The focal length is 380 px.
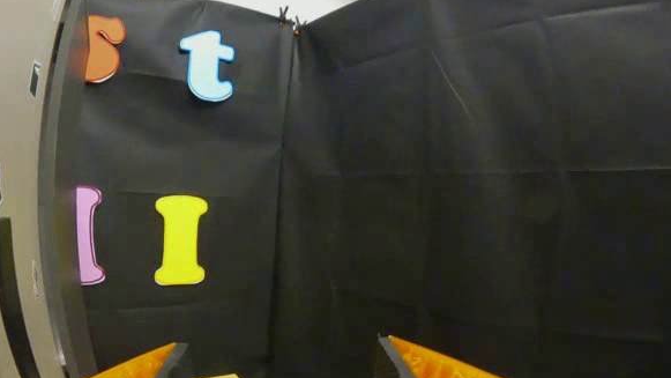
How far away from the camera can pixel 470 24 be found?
737mm

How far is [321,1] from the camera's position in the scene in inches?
65.96

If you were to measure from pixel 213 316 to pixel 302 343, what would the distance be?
0.322m

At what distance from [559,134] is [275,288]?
3.492 feet

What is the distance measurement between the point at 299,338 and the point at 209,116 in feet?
2.948

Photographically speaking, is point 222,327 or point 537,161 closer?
point 537,161

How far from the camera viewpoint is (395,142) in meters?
0.925

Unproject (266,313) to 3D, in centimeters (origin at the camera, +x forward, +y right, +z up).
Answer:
(125.8, -23.8, -51.8)

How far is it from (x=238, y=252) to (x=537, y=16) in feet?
3.748

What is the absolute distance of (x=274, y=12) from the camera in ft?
4.232

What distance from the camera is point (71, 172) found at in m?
0.511

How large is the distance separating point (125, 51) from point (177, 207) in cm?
56.9

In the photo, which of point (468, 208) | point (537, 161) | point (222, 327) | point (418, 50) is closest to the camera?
point (537, 161)

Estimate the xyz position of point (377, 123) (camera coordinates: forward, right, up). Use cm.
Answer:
(98.3, 11.6, 20.0)

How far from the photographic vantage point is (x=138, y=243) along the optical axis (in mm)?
962

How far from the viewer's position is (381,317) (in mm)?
923

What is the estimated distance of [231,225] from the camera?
45.84 inches

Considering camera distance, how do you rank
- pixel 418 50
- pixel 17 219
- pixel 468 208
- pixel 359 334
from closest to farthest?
1. pixel 17 219
2. pixel 468 208
3. pixel 418 50
4. pixel 359 334

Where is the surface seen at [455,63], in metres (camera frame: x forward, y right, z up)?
(0.776, 0.285, 0.320)

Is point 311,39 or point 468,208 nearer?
point 468,208

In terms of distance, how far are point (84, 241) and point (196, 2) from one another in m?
0.951

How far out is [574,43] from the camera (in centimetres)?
56.7
